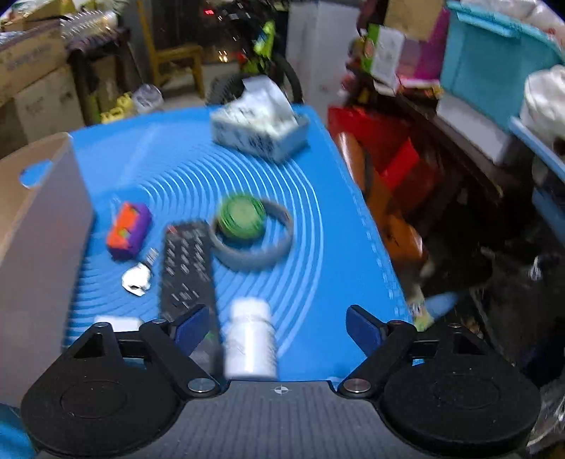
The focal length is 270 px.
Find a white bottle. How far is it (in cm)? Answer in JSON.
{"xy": [251, 339], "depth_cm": 18.1}
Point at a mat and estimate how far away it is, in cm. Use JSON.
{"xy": [318, 212], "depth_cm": 31.8}
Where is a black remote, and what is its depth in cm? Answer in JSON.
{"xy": [187, 268], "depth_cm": 23.3}
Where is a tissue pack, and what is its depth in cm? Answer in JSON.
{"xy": [258, 131], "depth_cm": 35.1}
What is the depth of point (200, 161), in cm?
38.0
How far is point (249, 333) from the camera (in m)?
0.185
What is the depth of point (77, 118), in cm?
84.7
